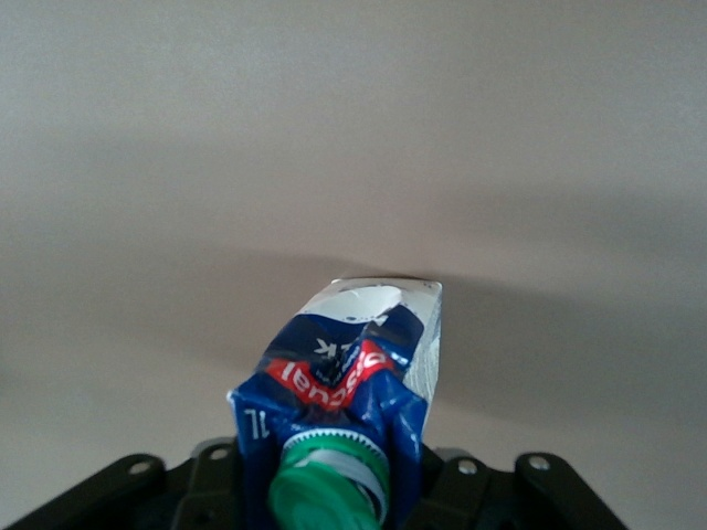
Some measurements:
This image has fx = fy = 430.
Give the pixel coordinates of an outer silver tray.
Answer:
I don't see any outer silver tray in this image.
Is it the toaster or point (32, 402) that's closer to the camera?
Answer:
I can't see the toaster here.
How far is it from point (248, 369) over to point (165, 414)? Round it.
Answer:
About 10 cm.
which of point (316, 177) and the milk does the camera see from farther away
Answer:
Point (316, 177), by depth.
Point (443, 70) and point (464, 316): which of them is farther from the lens?
Answer:
I'd go with point (464, 316).
